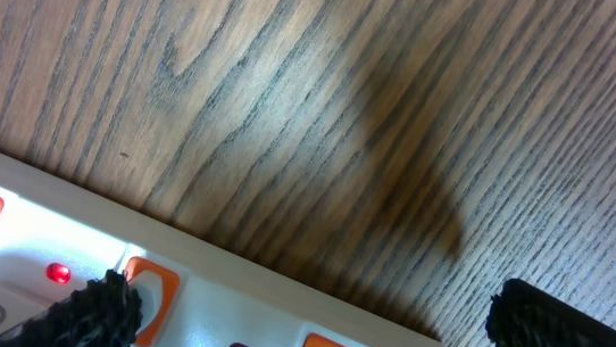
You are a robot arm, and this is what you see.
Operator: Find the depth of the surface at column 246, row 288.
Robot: approx. 10.7 centimetres
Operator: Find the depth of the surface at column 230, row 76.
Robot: approx. 10.8 centimetres
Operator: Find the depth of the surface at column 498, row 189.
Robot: approx. 10.6 centimetres
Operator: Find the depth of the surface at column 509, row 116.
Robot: approx. 10.1 centimetres
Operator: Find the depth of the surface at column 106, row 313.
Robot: approx. 8.3 centimetres
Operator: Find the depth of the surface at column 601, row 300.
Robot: approx. 11.0 centimetres
